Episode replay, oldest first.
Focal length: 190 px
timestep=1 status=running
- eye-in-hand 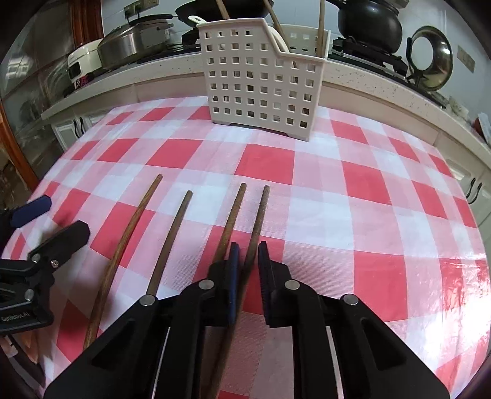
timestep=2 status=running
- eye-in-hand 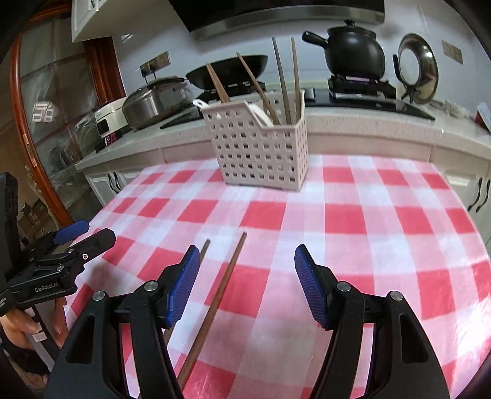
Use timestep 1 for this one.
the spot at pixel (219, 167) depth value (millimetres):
191
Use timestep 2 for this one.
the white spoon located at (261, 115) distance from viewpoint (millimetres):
243
